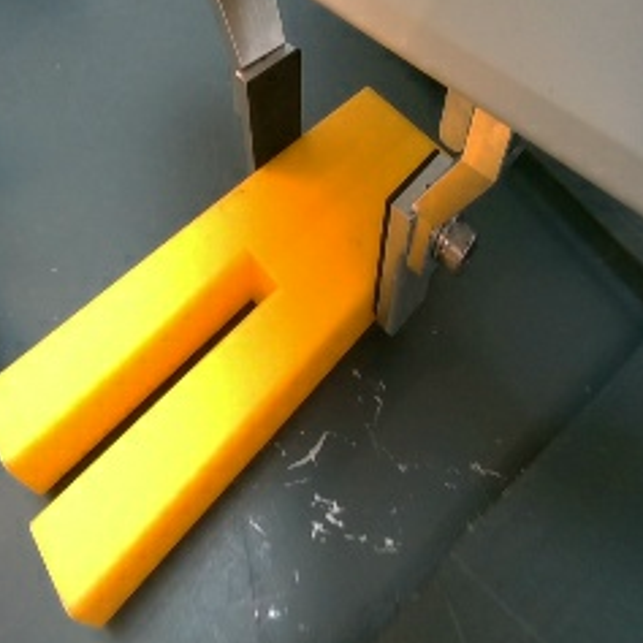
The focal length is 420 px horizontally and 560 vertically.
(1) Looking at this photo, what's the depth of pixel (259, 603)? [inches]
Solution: 4.4 in
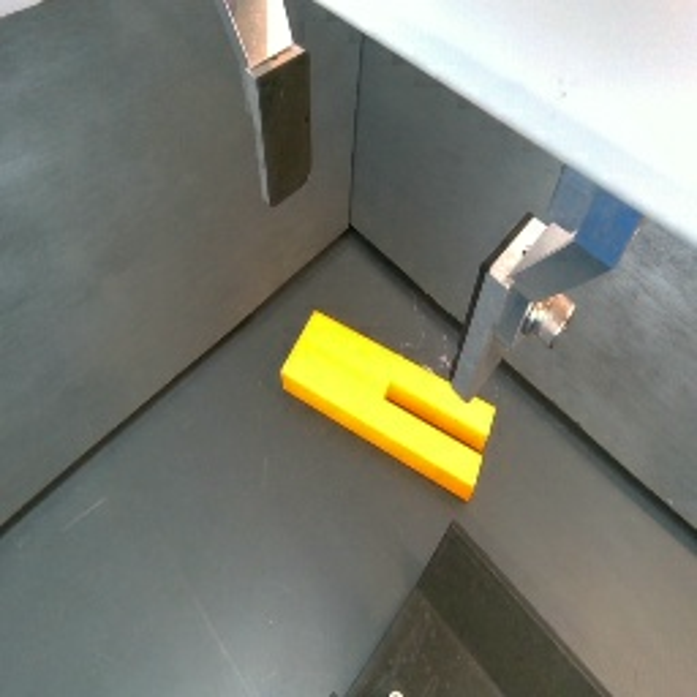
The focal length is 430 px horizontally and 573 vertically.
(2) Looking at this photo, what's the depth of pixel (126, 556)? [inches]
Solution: 10.8 in
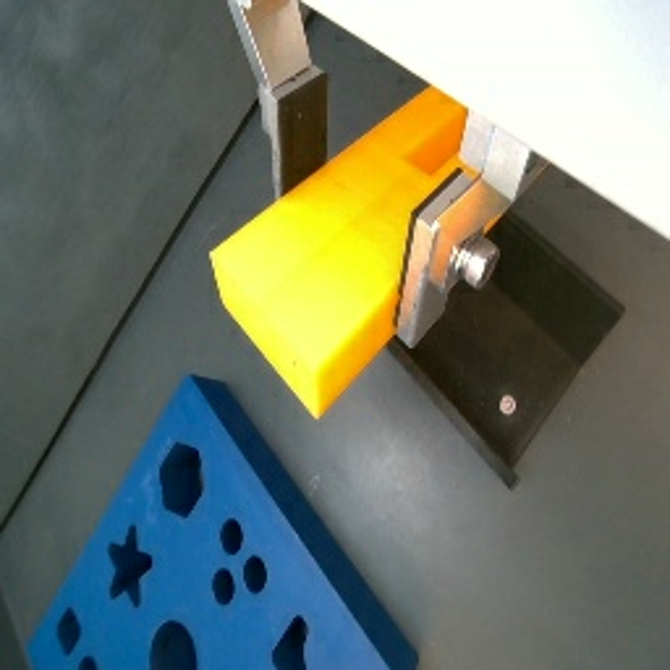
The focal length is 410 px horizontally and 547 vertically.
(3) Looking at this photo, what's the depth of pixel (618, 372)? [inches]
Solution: 10.5 in
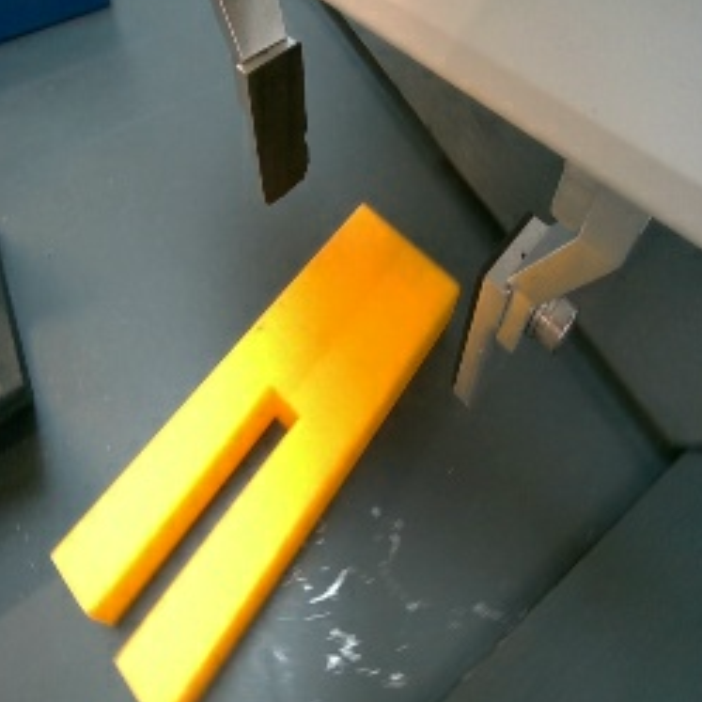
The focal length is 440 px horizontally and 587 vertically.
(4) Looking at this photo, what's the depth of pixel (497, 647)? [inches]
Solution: 5.4 in
